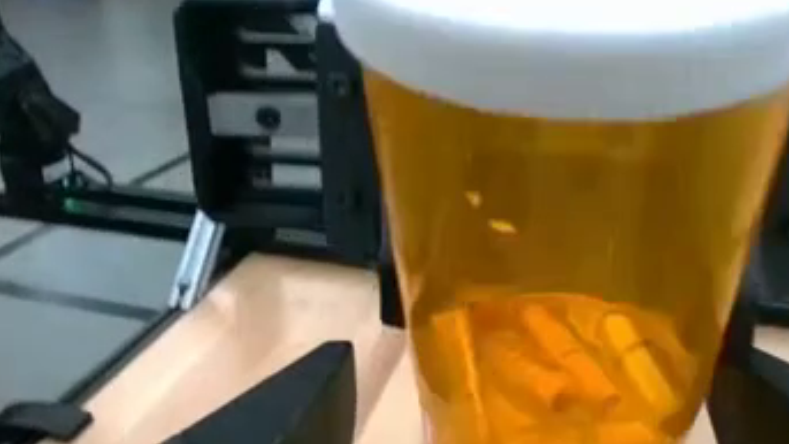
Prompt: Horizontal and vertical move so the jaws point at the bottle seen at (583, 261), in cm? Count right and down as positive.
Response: [+0.1, -3.0]

